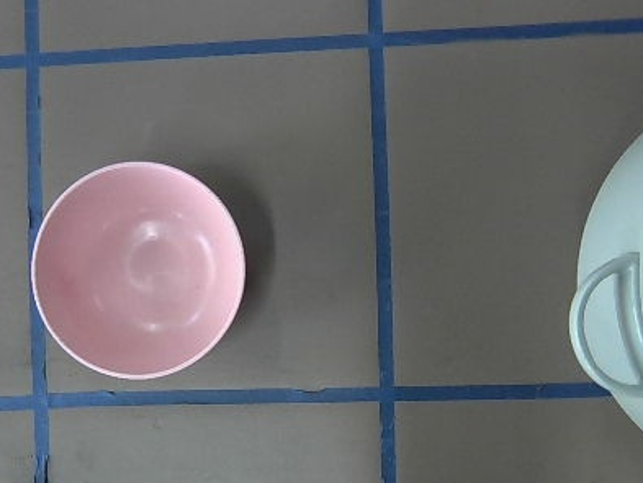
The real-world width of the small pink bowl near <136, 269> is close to 0.13 m.
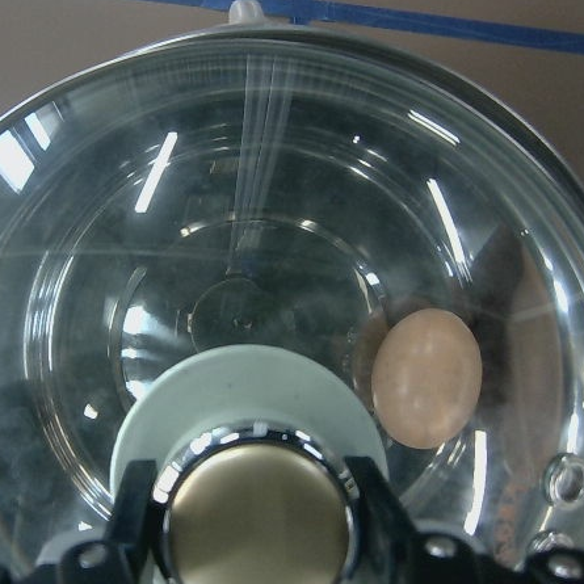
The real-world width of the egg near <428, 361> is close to 0.04 m.
